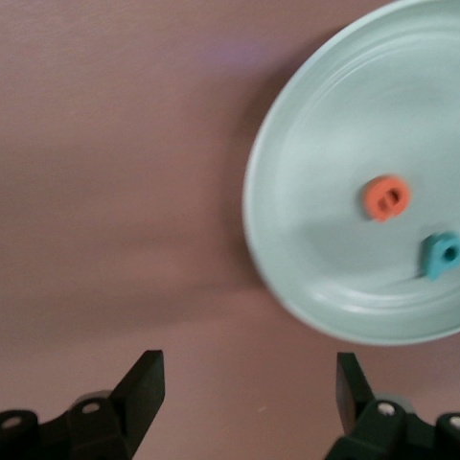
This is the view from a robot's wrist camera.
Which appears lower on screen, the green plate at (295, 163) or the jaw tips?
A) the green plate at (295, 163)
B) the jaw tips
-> B
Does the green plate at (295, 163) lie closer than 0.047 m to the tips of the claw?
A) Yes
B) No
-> B
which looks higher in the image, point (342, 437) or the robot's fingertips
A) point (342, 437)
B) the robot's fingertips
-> B
